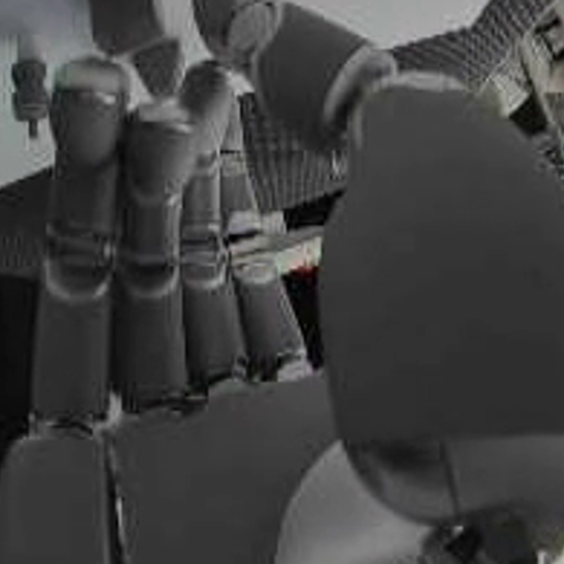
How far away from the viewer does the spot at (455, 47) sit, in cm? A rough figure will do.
It's about 26 centimetres away.
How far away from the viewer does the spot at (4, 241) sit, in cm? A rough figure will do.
It's about 32 centimetres away.
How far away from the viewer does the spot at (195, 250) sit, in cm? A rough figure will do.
It's about 11 centimetres away.
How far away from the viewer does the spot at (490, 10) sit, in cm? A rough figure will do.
It's about 22 centimetres away.
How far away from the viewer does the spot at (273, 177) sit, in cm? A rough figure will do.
It's about 41 centimetres away.
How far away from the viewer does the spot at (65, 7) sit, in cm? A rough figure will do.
It's about 11 centimetres away.
